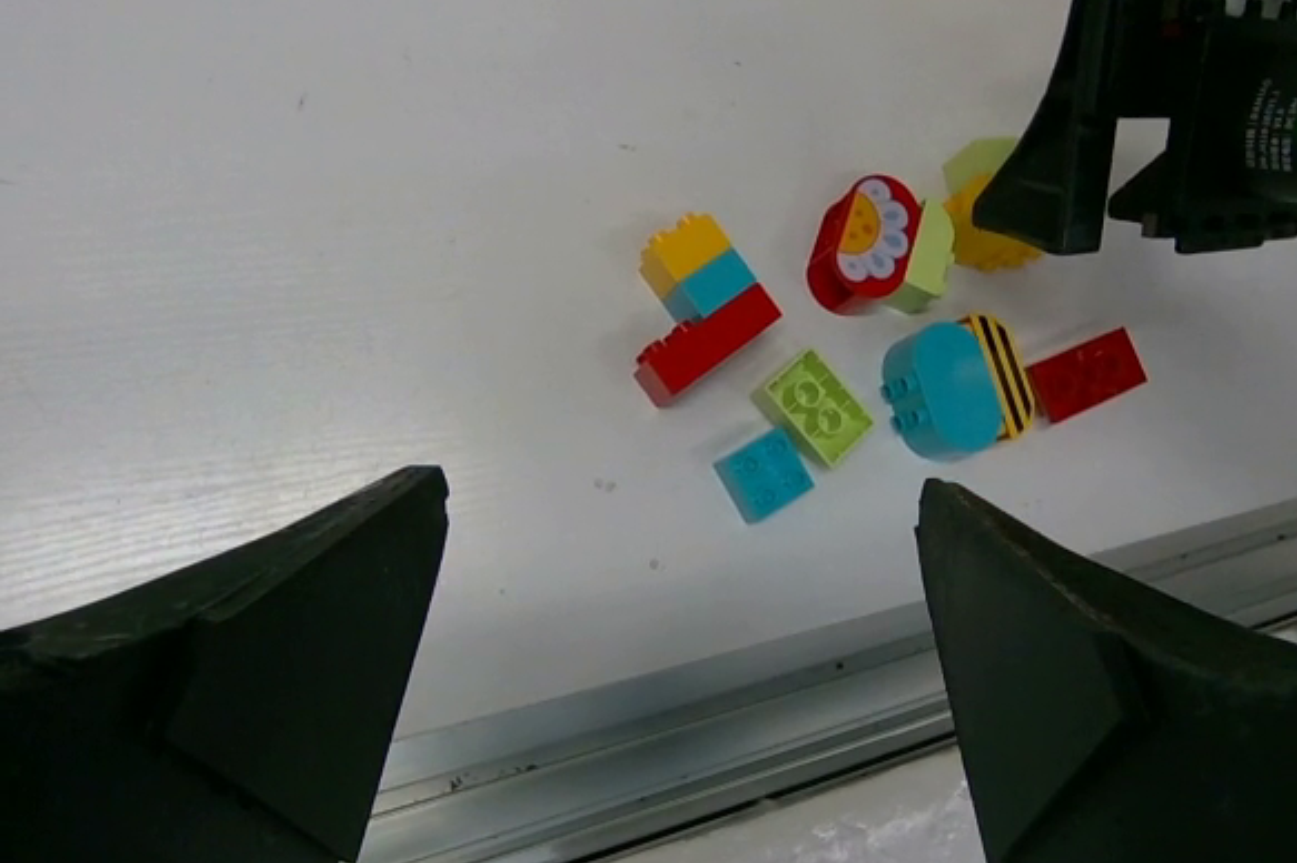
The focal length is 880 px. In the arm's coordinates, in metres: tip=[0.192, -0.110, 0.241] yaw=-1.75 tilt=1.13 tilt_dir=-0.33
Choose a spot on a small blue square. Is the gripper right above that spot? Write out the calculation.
Small blue square: pixel (761, 477)
Where the gripper would land: (533, 552)
Error right in the image ≈ 0.096 m
Error up in the image ≈ 0.034 m
Image right, in the arm's axes = (cos(yaw), sin(yaw)) = (cos(-1.75), sin(-1.75)) = (-0.178, -0.984)
Image up, in the arm's axes = (-sin(yaw), cos(yaw)) = (0.984, -0.178)
Move = error right × image right + error up × image up = 0.096 × (-0.178, -0.984) + 0.034 × (0.984, -0.178) = (0.016, -0.101) m
Goal = tip + move = (0.192, -0.110) + (0.016, -0.101) = (0.208, -0.211) m
Distance to move = √(0.016² + (-0.101)²) = 0.102 m
Lined up (within 0.02 m)? 0.102 ≥ 0.02, so no
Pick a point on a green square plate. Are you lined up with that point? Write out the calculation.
Green square plate: pixel (817, 405)
Where the gripper would land: (533, 552)
Error right in the image ≈ 0.124 m
Error up in the image ≈ 0.068 m
Image right, in the arm's axes = (cos(yaw), sin(yaw)) = (cos(-1.75), sin(-1.75)) = (-0.178, -0.984)
Image up, in the arm's axes = (-sin(yaw), cos(yaw)) = (0.984, -0.178)
Move = error right × image right + error up × image up = 0.124 × (-0.178, -0.984) + 0.068 × (0.984, -0.178) = (0.045, -0.134) m
Goal = tip + move = (0.192, -0.110) + (0.045, -0.134) = (0.237, -0.244) m
Distance to move = √(0.045² + (-0.134)²) = 0.141 m
Lined up (within 0.02 m)? 0.141 ≥ 0.02, so no
